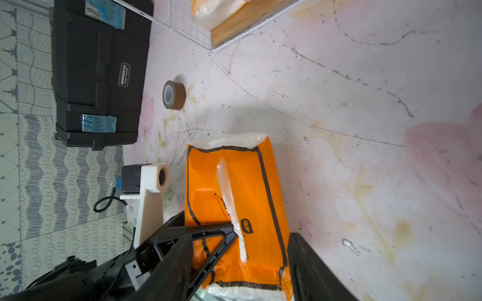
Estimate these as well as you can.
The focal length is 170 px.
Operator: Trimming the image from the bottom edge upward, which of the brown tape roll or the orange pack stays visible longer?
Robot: the brown tape roll
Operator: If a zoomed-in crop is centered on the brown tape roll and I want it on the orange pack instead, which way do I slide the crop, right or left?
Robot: right
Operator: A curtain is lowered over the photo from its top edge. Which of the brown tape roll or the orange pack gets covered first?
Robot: the brown tape roll
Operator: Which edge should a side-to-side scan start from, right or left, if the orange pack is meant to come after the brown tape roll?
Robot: left
